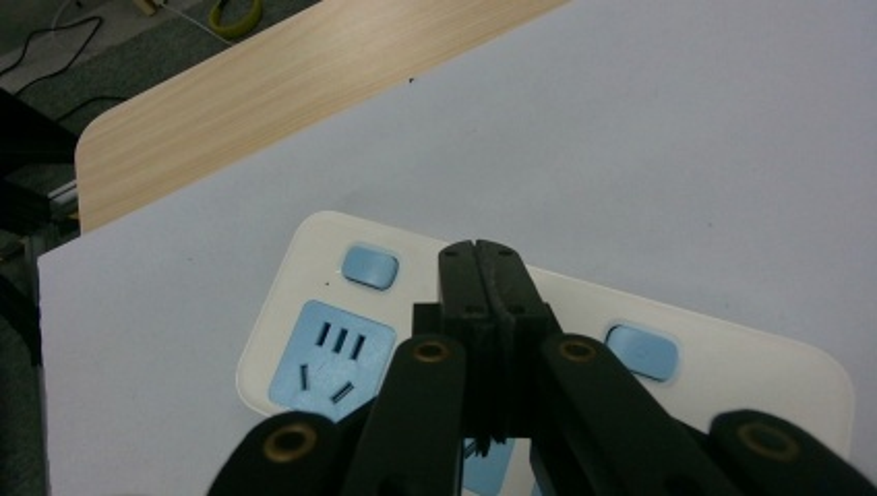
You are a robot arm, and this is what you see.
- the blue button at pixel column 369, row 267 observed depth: 14 cm.
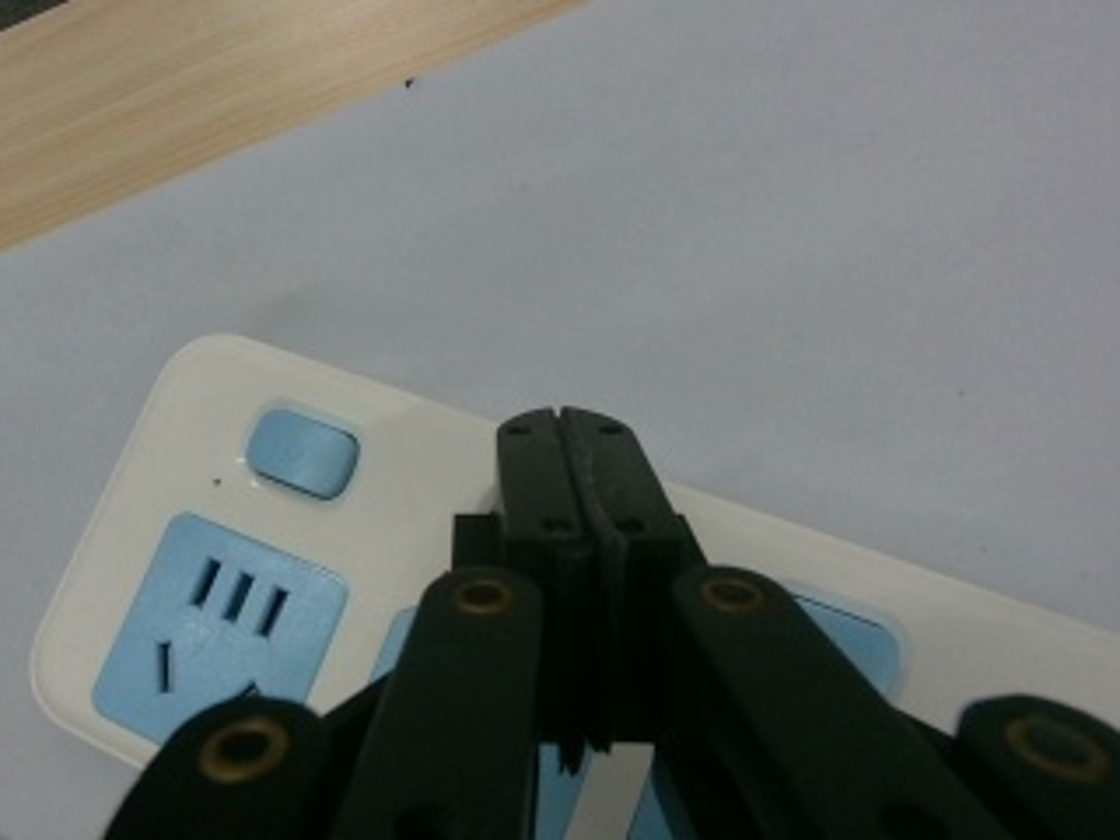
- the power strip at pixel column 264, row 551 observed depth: 12 cm.
